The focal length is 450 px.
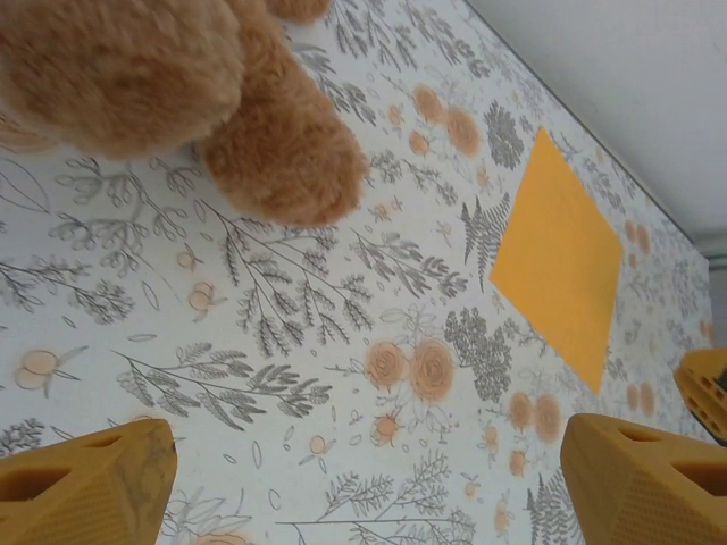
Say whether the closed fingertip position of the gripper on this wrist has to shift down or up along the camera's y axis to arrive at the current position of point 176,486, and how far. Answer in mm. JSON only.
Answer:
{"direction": "down", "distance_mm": 59}

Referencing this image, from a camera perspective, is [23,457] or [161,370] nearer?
[23,457]

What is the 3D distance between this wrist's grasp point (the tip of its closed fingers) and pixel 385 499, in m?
0.197

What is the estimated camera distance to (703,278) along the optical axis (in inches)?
28.12

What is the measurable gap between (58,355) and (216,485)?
0.294 feet

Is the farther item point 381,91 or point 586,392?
point 586,392

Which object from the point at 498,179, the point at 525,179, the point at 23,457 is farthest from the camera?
the point at 525,179

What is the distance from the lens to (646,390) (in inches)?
20.16

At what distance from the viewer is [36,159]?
0.594ft

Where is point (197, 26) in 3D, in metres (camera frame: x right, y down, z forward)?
(-0.040, -0.060, 0.109)

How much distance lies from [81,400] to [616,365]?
1.604 ft

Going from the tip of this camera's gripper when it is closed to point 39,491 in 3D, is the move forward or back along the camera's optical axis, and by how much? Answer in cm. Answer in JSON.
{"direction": "back", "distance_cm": 2.1}

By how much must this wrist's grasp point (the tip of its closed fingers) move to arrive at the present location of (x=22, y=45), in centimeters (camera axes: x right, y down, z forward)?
(-7.6, -8.5, 0.4)

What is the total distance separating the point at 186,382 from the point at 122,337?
3.5 centimetres

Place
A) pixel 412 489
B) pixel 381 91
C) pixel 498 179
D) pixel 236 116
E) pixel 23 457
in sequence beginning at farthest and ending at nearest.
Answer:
pixel 498 179, pixel 381 91, pixel 412 489, pixel 236 116, pixel 23 457

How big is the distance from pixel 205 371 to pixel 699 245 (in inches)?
34.32

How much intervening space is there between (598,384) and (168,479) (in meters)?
0.453

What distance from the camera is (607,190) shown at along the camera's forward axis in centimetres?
52.6

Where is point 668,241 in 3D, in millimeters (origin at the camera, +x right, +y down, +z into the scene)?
(444, -45, 634)

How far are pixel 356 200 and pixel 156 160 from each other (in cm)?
9.7

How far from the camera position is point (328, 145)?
0.180m

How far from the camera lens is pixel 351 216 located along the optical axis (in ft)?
0.914

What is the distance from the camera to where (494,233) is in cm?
37.0

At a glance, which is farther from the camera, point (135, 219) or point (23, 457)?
point (135, 219)

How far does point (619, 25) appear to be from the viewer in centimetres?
43.8

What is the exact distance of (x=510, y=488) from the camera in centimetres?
33.6

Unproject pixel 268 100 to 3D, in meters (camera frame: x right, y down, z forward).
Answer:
(-0.035, -0.067, 0.172)
